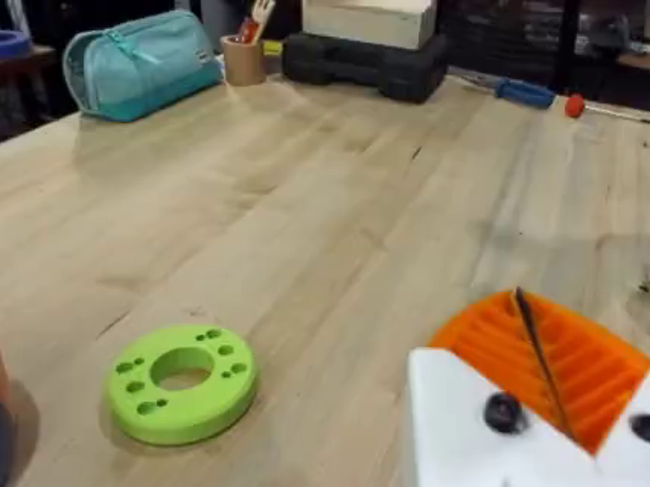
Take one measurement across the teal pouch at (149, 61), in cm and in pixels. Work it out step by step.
Physical size ≈ 20.0 cm
Endpoints: (69, 89), (209, 42)
Size in pixels = sqrt((209 - 69)^2 + (89 - 42)^2) = 148 px
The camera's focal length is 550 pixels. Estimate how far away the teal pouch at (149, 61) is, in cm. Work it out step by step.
Depth = focal length * physical size / size in pixels = 550 * 20.0 / 148 = 74.3 cm
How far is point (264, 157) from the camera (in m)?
0.628
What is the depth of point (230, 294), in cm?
43.1
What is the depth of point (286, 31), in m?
0.928
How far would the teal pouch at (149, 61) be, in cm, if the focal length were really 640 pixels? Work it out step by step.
Depth = focal length * physical size / size in pixels = 640 * 20.0 / 148 = 86.5 cm
